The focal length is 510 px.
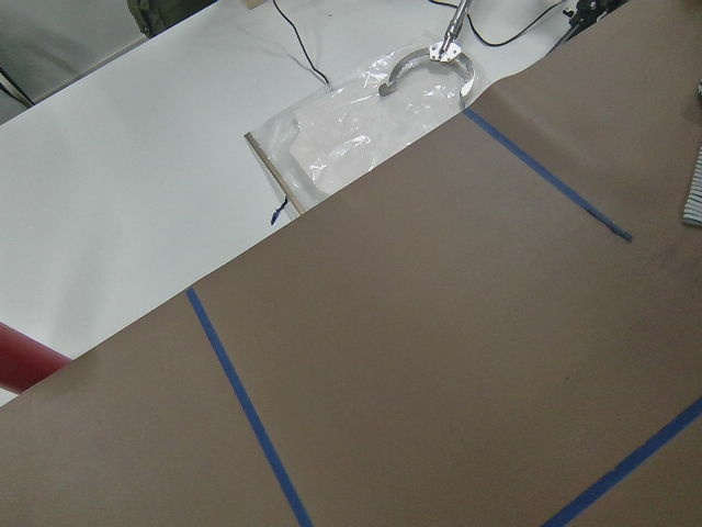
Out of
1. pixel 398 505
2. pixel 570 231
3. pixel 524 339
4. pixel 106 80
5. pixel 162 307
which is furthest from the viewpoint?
pixel 106 80

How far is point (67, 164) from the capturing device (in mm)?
903

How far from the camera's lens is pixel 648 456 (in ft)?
1.37

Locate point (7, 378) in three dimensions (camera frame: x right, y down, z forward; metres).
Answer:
(-0.393, 0.128, 0.580)

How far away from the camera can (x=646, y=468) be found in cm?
41.3

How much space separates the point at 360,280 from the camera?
553 millimetres

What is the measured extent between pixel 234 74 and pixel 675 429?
0.86 meters

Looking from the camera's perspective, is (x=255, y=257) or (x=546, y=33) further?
(x=546, y=33)

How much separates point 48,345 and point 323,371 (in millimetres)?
447

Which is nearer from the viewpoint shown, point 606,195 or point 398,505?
point 398,505

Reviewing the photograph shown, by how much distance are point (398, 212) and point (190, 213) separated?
14.32 inches

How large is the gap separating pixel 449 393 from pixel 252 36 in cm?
80.8

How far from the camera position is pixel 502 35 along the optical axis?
0.85m

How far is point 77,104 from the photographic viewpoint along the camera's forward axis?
3.233 feet

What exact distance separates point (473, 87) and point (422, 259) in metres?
0.39

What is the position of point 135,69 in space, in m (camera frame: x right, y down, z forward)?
(-0.426, -0.388, 1.005)

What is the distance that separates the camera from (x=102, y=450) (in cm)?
51.2

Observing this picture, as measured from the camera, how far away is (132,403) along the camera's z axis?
1.745 ft

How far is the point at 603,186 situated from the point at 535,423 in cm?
27.0

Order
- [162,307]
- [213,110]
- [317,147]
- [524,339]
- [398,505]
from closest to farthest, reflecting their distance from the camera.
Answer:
1. [398,505]
2. [524,339]
3. [162,307]
4. [317,147]
5. [213,110]

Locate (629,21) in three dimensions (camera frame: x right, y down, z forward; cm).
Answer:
(36.4, -32.1, 66.5)

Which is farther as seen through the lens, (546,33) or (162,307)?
(546,33)

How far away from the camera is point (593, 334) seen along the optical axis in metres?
0.47
